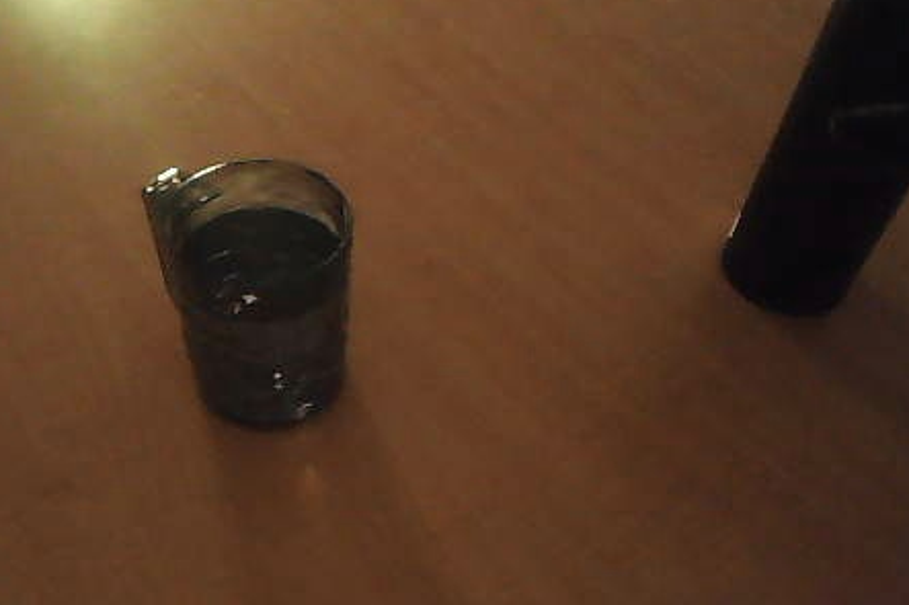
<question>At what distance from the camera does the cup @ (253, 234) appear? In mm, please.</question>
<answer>428 mm</answer>
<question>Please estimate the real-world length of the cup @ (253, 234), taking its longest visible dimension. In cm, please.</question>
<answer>12.0 cm</answer>
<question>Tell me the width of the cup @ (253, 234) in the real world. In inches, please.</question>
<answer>2.9 in</answer>
